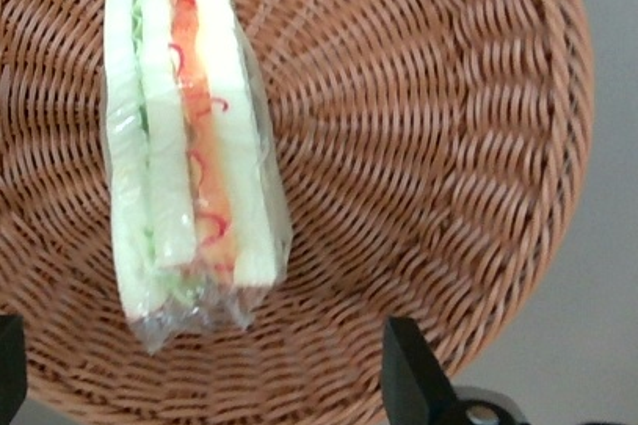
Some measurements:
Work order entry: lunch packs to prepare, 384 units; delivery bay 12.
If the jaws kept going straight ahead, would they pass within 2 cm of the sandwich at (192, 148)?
No
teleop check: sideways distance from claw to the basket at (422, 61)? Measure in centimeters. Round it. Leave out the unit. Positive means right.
9
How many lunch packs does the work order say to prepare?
The work order says to prepare 384 units.
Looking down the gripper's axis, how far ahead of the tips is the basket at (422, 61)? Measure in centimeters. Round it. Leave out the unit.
12
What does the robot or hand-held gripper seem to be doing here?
It seems to be picking up or putting down the wrapped food, though the jaws aren't holding it in this view.
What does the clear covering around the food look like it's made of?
It looks like thin, transparent plastic.
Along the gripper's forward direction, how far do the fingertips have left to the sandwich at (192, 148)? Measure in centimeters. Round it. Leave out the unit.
4
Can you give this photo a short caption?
Wrapped sandwich in a basket
